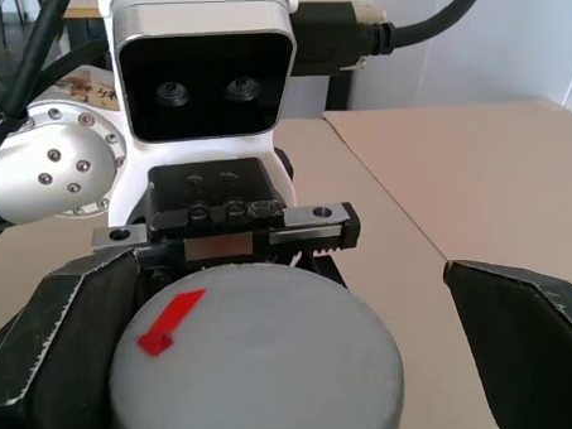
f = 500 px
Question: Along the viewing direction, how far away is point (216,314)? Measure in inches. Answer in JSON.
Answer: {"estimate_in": 3.3}

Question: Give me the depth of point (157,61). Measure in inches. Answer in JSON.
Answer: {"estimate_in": 4.3}

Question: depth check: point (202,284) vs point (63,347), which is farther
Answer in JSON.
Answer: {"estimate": "point (202,284)"}

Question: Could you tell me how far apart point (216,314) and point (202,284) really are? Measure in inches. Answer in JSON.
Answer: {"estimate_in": 0.4}

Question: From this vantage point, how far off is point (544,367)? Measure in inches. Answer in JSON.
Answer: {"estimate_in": 2.9}

